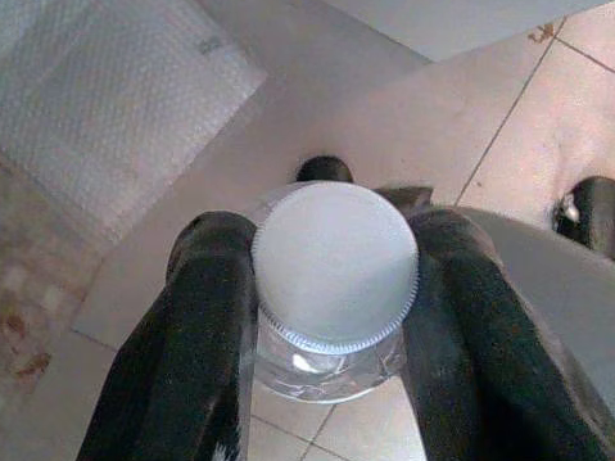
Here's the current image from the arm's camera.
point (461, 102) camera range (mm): 604
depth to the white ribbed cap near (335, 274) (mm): 84
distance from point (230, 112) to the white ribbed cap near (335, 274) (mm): 519
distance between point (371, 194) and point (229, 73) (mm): 511
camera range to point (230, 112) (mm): 575
